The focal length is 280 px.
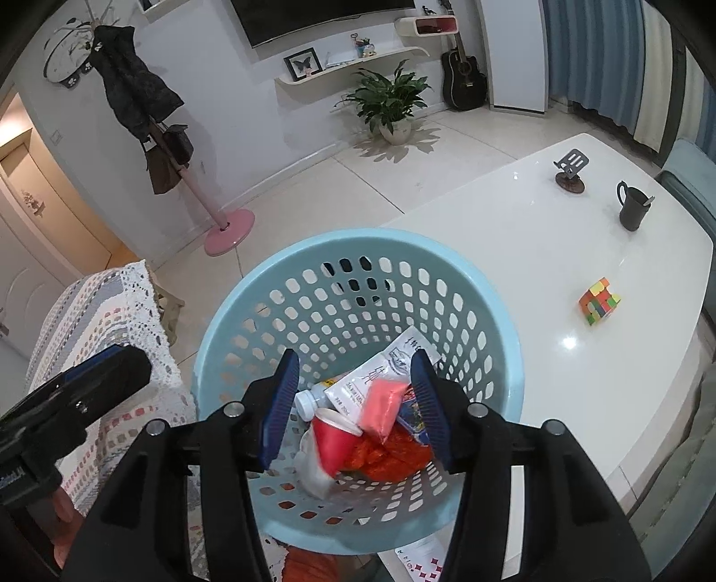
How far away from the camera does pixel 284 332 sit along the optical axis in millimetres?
307

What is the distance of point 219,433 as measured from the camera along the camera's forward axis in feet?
0.21

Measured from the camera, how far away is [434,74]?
4.902 feet

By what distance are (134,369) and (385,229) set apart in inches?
8.52

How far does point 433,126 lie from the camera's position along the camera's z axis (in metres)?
1.60

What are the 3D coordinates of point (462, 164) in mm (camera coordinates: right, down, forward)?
(569, -681, 1298)

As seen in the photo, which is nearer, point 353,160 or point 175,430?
point 175,430

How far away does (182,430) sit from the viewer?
0.221 feet

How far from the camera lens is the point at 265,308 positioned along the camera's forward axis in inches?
10.88

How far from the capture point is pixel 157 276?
154.7 centimetres

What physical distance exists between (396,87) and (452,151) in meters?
0.49

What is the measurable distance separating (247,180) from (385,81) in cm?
104.2

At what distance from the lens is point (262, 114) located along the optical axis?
50.94 inches

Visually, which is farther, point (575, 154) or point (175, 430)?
point (575, 154)

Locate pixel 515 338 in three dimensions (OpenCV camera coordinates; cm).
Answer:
(10.4, 3.1, 15.9)

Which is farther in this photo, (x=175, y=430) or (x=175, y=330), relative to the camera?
(x=175, y=330)

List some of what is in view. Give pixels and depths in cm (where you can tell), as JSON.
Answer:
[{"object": "white table", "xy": [515, 233], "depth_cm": 50.4}, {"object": "pink packet", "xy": [383, 405], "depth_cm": 25.0}, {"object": "phone stand", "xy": [571, 173], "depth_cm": 49.5}, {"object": "white pouch", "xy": [381, 372], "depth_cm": 29.8}, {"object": "colour cube", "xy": [600, 307]}, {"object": "black mug", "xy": [631, 208]}]

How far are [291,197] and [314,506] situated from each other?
1554 mm
